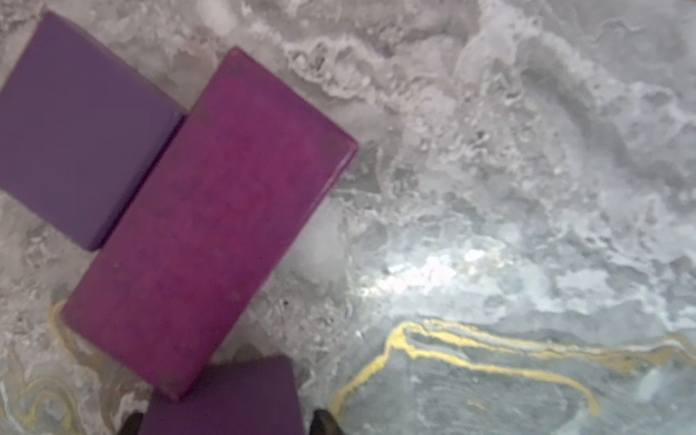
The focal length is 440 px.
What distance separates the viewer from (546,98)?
10.5cm

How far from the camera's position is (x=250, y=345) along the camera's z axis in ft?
0.331

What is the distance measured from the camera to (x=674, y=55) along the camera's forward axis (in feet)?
0.359

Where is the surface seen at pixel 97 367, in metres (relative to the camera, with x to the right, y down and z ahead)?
(-0.057, 0.033, 0.094)

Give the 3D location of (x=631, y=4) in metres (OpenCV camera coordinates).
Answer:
(0.055, -0.041, 0.105)

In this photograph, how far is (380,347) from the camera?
10.8cm

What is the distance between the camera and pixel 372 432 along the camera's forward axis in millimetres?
112

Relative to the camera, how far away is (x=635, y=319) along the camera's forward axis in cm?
12.1

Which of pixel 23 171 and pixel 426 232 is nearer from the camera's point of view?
pixel 23 171

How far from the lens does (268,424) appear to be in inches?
3.17

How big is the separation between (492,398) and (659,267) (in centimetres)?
4.5

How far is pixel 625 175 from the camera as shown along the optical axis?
113mm

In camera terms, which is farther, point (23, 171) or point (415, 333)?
point (415, 333)

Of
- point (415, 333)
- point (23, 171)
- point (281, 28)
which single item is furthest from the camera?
point (415, 333)

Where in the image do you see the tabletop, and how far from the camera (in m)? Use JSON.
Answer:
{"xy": [493, 202], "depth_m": 0.107}

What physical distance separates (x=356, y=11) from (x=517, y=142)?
0.043 metres

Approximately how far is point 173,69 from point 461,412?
3.83 inches

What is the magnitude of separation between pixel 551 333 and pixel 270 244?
0.070 m
